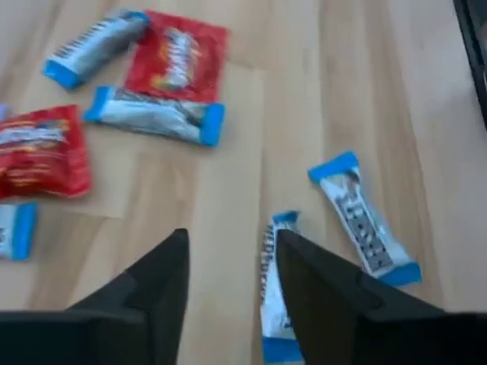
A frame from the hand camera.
**Question:** Should the gripper move up or down in the image if it needs to get closer to the red packet at [175, 71]?
**Answer:** up

**Question:** Hey, the gripper's getting a bit close to the red packet at [175, 71] — which way should it scoot sideways to back off?
**Answer:** right

